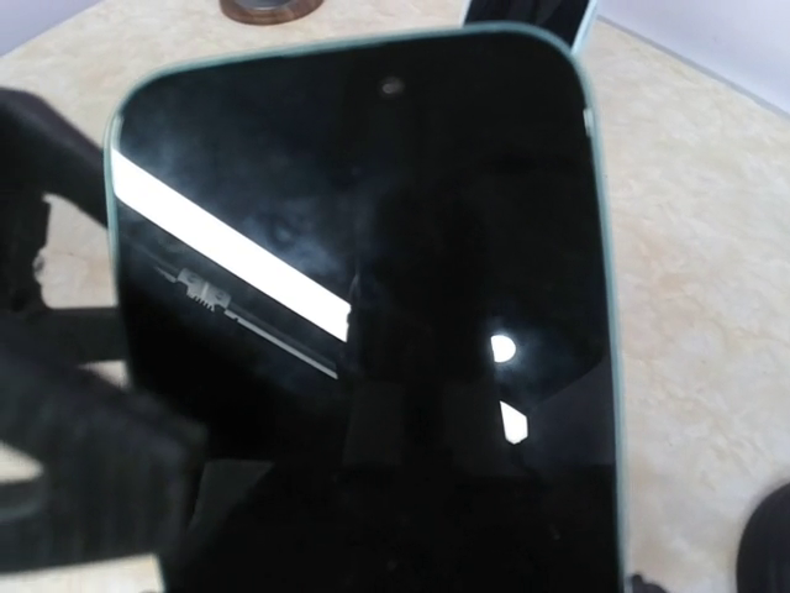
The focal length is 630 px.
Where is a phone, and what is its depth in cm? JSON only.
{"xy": [361, 231], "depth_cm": 8.7}
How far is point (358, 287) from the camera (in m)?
0.088
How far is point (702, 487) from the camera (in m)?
0.285
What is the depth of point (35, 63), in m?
0.475
